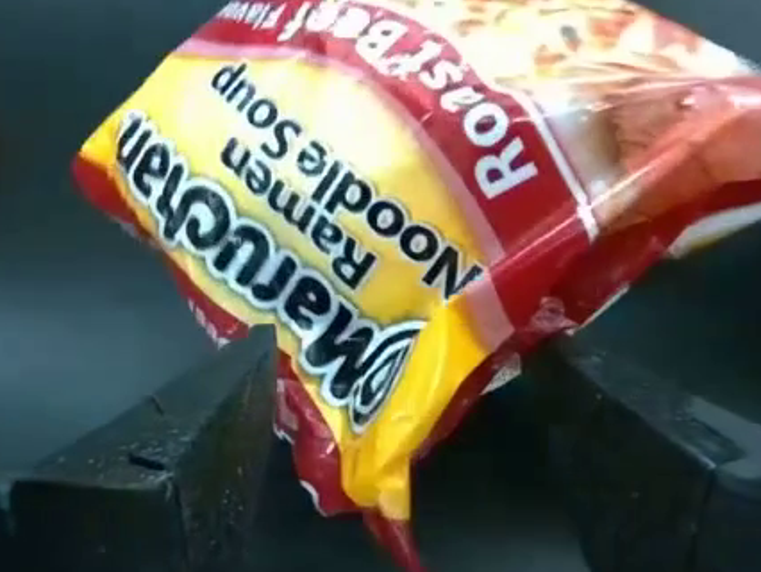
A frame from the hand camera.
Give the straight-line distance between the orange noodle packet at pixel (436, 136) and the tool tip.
It measures 4.2 cm.

